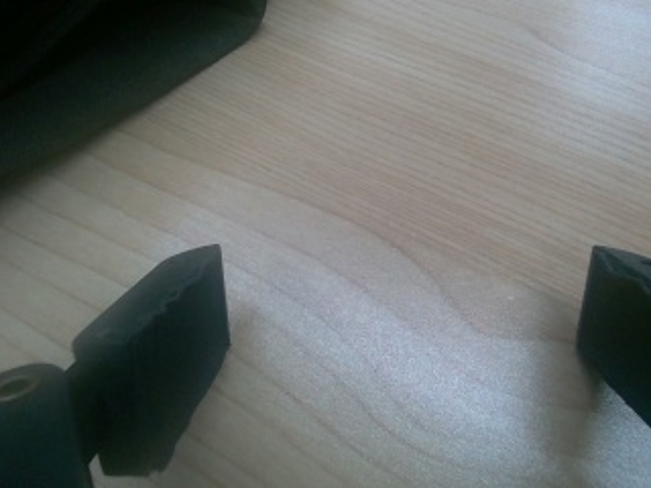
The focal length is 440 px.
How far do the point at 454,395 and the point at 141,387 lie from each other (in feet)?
0.20

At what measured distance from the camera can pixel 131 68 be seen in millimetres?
145

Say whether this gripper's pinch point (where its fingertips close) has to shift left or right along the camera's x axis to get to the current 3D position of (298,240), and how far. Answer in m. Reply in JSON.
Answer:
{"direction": "left", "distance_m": 0.025}

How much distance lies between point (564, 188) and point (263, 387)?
93mm

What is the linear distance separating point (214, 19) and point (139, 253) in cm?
8.9

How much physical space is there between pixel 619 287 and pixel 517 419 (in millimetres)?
35

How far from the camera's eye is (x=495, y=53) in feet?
0.47

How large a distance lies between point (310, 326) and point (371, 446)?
0.096 feet

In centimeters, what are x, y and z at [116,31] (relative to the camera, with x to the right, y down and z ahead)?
(-6.7, -6.9, 14.8)

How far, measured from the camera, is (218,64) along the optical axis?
151 millimetres

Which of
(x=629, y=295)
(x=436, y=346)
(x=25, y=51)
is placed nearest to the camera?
(x=629, y=295)

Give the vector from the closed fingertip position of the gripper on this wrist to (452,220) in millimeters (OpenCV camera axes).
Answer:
(15, -15, 2)

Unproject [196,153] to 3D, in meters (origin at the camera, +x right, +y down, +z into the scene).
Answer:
(-0.037, -0.026, 0.132)

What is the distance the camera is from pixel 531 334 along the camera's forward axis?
0.320 ft

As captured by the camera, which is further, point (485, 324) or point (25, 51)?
point (25, 51)

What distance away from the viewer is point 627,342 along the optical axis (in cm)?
7.1

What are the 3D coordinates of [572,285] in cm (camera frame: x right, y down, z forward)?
(6.0, 1.0, 10.2)

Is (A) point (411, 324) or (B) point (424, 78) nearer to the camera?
(A) point (411, 324)

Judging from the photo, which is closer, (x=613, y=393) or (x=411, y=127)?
(x=613, y=393)

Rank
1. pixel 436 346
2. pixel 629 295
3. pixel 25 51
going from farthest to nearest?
pixel 25 51
pixel 436 346
pixel 629 295

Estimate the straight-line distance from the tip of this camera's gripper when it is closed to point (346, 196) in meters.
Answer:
0.03

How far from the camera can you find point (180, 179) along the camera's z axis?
12.8 centimetres

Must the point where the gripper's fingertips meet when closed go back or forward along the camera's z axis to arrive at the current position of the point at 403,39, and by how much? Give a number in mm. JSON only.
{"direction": "forward", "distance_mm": 39}

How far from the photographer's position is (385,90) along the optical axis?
138 millimetres

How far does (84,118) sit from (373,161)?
8.7 cm

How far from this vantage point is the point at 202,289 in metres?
0.08

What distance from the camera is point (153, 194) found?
12.6 centimetres
